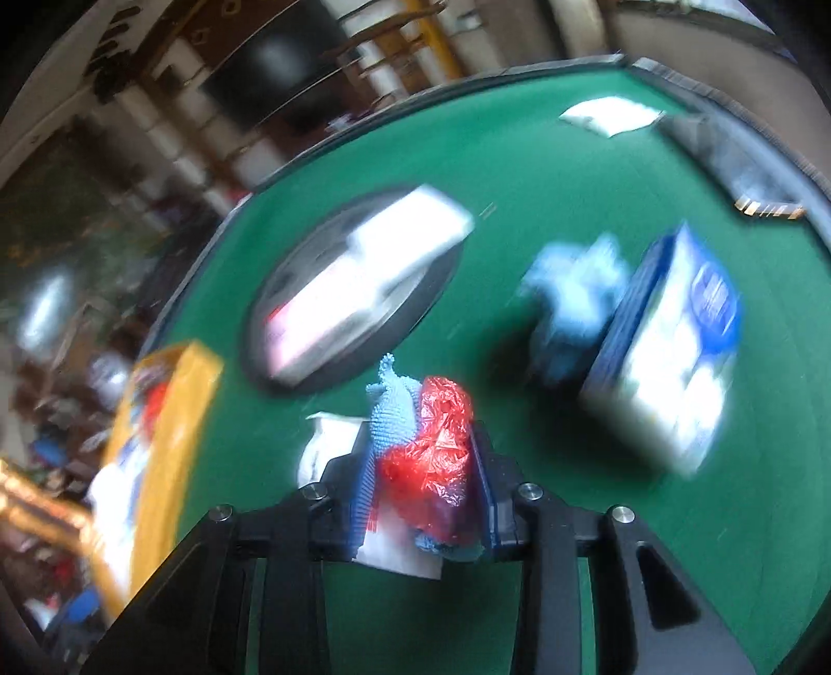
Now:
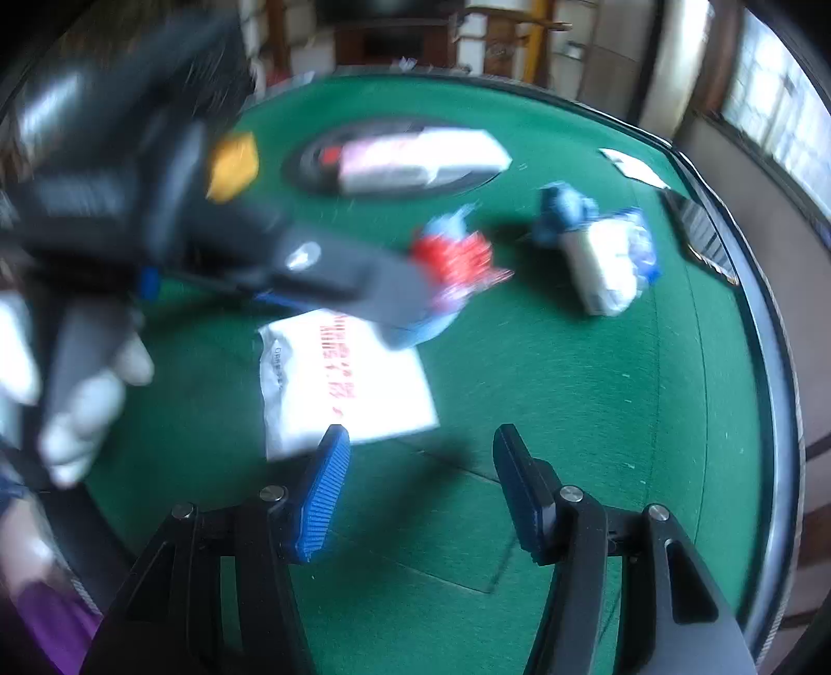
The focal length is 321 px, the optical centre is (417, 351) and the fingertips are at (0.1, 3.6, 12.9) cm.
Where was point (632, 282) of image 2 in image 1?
[719, 386]
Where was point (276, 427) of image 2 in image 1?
out of view
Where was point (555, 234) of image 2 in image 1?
[576, 365]
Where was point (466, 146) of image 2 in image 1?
[404, 232]
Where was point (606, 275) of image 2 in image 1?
[679, 434]
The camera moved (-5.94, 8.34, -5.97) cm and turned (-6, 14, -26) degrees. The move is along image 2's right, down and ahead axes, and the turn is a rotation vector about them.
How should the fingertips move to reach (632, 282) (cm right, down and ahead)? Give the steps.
Match in image 1: (719, 386)
Lens distortion: too large to triangulate
Estimated depth: about 15.6 cm
Right of the camera: about 12.8 cm
Down from the camera: about -4.1 cm
Offset = (right, down, depth) - fingertips = (12.8, -4.1, 15.6) - (0.1, 3.6, 12.9) = (12.7, -7.7, 2.7) cm
Between the fingers? no
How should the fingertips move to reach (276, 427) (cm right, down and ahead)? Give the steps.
Match in image 1: out of view, so can't triangulate
Estimated depth: about 13.7 cm
Right of the camera: about -6.6 cm
Down from the camera: about 3.5 cm
Offset = (right, down, depth) - fingertips = (-6.6, 3.5, 13.7) - (0.1, 3.6, 12.9) = (-6.7, -0.1, 0.8) cm
Between the fingers? no
